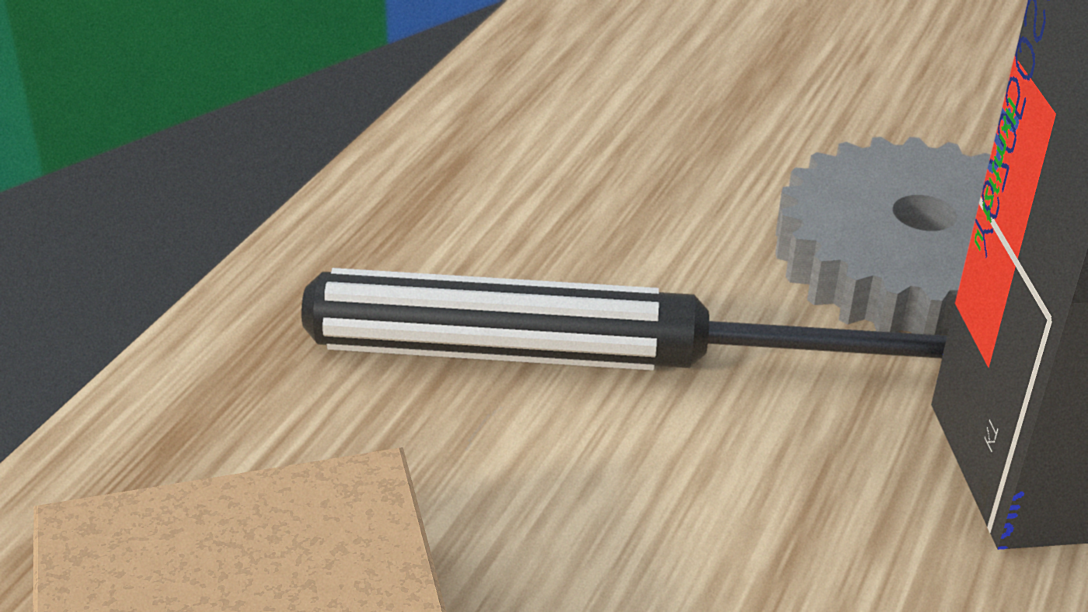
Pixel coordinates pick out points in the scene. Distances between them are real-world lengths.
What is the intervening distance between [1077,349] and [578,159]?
0.150 meters

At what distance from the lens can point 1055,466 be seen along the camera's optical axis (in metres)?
0.252

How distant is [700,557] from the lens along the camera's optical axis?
0.858ft

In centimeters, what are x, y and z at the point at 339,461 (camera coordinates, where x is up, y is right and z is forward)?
(-2.5, -3.3, 24.4)

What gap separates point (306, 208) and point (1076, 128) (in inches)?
6.91

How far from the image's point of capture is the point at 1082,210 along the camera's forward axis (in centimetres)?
22.4

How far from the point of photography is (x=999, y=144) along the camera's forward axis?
25.3cm

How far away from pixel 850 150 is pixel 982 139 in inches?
1.82

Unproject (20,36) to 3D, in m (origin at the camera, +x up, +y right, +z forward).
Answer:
(0.227, -0.440, 1.281)

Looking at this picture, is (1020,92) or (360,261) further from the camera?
(360,261)

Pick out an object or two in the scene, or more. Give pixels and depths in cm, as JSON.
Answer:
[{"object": "gear", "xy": [875, 235], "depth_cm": 31.7}]

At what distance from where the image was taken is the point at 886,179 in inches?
13.16

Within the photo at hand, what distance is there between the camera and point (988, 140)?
37.0cm

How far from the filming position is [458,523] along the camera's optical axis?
10.49 inches

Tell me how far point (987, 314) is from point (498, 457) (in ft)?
0.296

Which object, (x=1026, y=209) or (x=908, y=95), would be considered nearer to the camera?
(x=1026, y=209)

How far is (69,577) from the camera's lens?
22.4cm

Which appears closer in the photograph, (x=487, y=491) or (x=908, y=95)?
(x=487, y=491)
